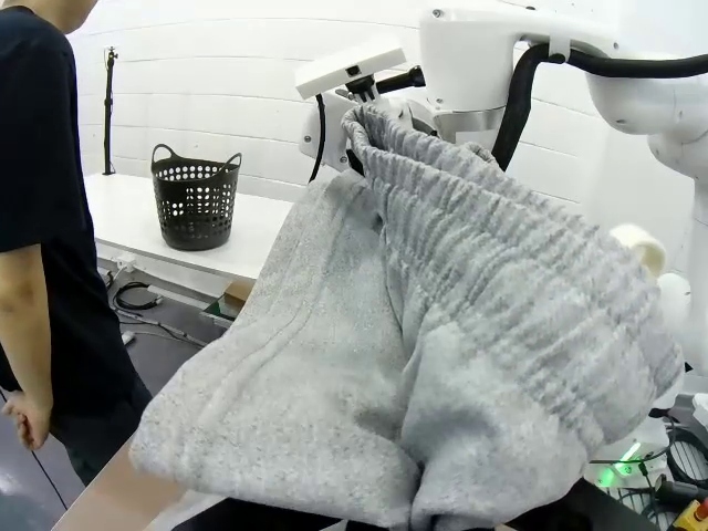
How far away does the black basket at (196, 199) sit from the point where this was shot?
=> Around 90.4 centimeters.
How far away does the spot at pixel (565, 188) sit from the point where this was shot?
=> Around 154.3 centimeters.
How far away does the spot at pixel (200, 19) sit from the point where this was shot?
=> Around 157.6 centimeters.
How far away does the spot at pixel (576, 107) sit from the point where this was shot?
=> Around 140.3 centimeters.
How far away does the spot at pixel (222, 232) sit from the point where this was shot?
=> Around 98.5 centimeters.
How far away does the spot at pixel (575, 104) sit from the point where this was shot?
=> Around 139.9 centimeters.
